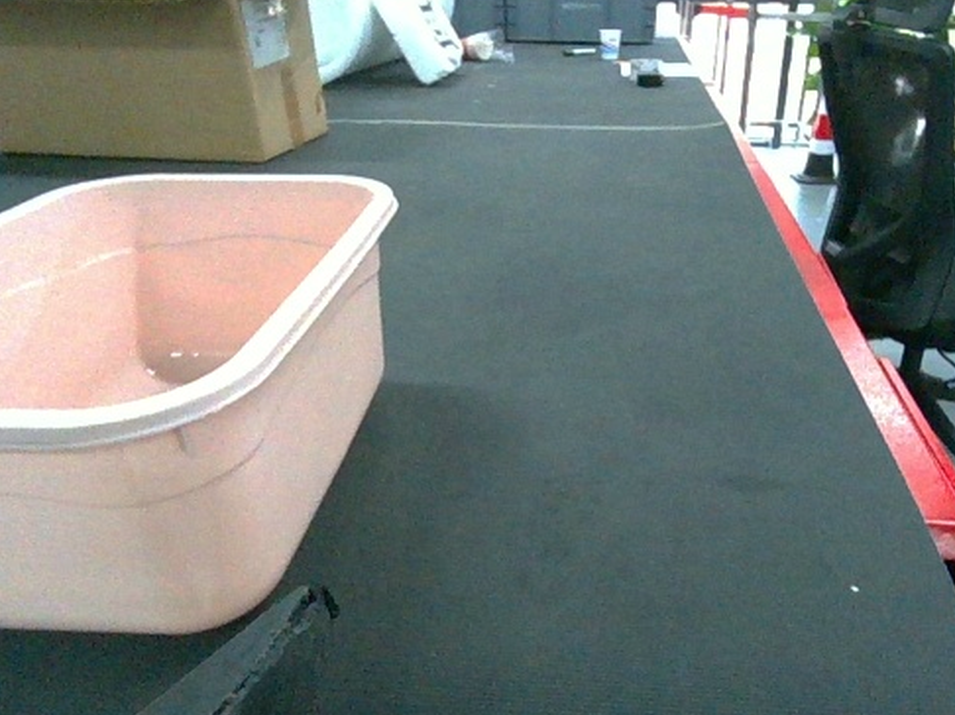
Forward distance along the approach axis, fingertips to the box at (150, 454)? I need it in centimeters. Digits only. 17.0
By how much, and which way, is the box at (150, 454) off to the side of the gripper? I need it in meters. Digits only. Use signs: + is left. 0.170
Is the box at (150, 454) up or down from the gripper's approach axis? down
